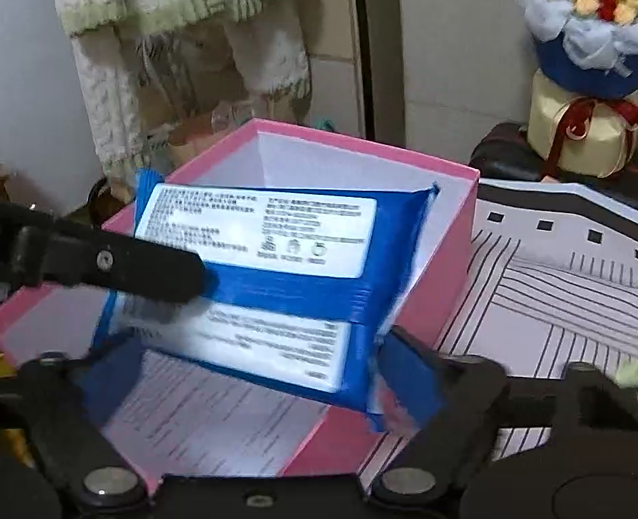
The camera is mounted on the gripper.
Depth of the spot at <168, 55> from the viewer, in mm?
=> Its depth is about 1415mm.
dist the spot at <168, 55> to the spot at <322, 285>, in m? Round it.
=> I get 1.48m.
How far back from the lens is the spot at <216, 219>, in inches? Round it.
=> Roughly 7in.
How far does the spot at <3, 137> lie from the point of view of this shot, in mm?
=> Maybe 1235mm.
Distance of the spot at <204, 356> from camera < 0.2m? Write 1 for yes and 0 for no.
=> 1
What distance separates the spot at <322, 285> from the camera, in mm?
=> Roughly 162mm from the viewpoint.
